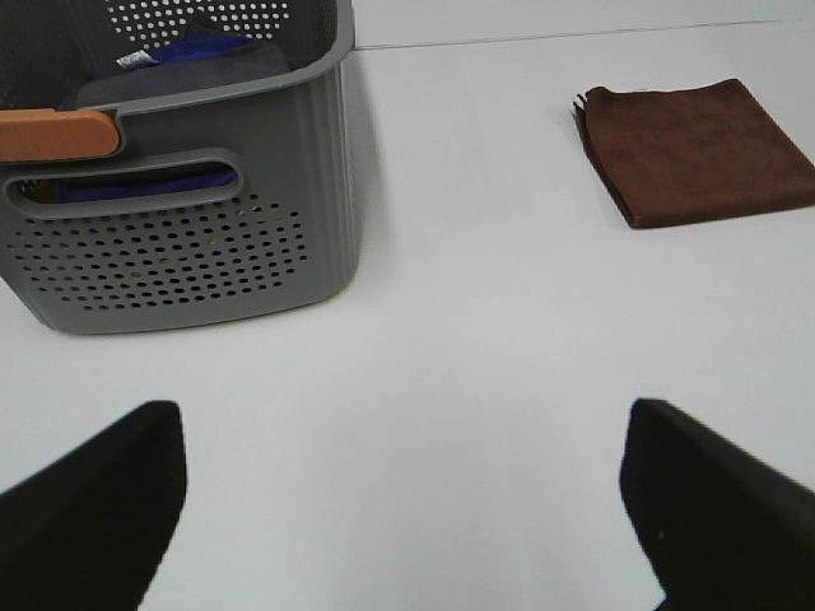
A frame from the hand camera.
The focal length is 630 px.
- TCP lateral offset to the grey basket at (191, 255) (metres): left by 0.122
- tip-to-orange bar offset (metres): left by 0.153 / up by 0.032 / forward by 0.190
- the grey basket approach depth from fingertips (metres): 0.252
